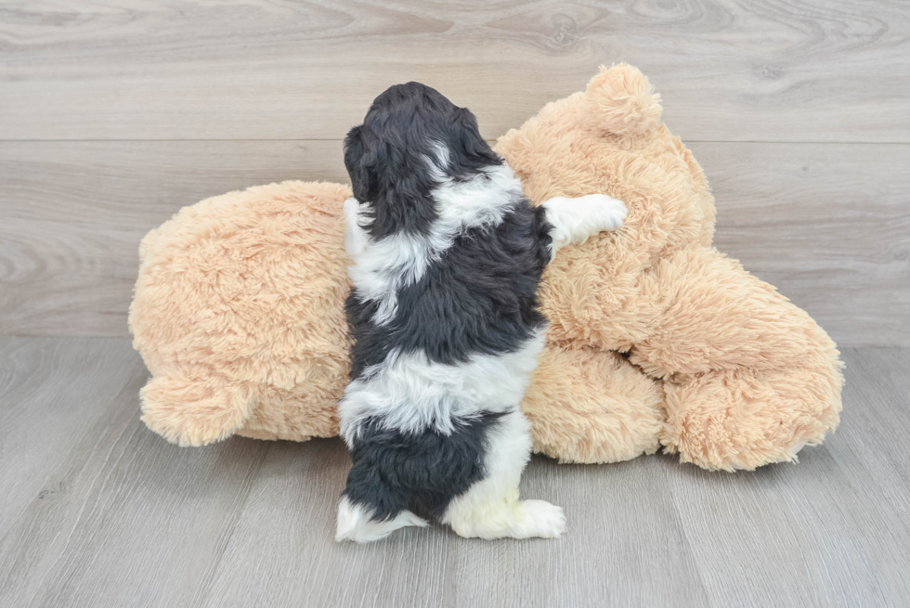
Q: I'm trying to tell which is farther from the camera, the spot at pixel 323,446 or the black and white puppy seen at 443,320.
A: the spot at pixel 323,446
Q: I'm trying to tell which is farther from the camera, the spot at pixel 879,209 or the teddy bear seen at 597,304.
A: the spot at pixel 879,209
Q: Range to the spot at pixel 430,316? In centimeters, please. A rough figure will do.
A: ~66 centimeters
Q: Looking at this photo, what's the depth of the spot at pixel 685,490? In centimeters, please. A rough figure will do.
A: ~74 centimeters
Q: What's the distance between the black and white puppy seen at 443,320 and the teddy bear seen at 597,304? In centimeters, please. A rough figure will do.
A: ~15 centimeters
